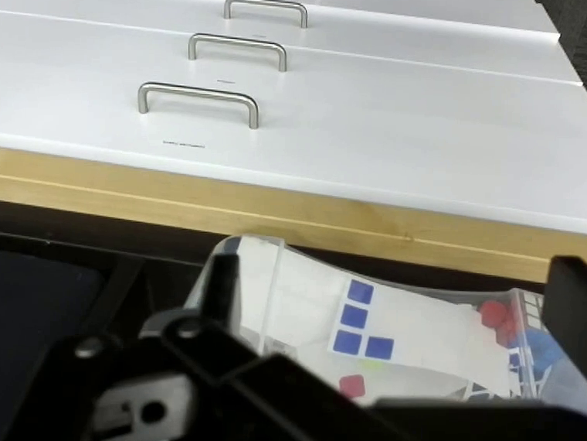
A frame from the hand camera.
> Tell me which of the surface at <425, 58> and the surface at <438, 310> is more distant from the lens.
(A) the surface at <425, 58>
(B) the surface at <438, 310>
(A) the surface at <425, 58>
> Between the surface at <495, 25> and the surface at <466, 391>, what's the distance?
(A) 1392mm
(B) 665mm
(C) 2014mm
(D) 962mm
(B) 665mm
> Pick the nearer of the surface at <582, 223> and the surface at <585, 72>.
(A) the surface at <585, 72>
(B) the surface at <582, 223>
(B) the surface at <582, 223>
> Please give distance of the surface at <582, 223> from the surface at <585, 72>.
(A) 931mm
(B) 460mm
(C) 227mm
(A) 931mm
> Report the depth value at the surface at <495, 25>.
(A) 488mm
(B) 1325mm
(C) 804mm
(C) 804mm
> How far back from the lens is the surface at <466, 391>?
(A) 488mm
(B) 282mm
(B) 282mm
> depth of the surface at <488, 326>
(A) 310mm
(B) 513mm
(A) 310mm
> Between the surface at <488, 326> and the surface at <438, 310>, how far is it?
(A) 48mm
(B) 27mm
(B) 27mm
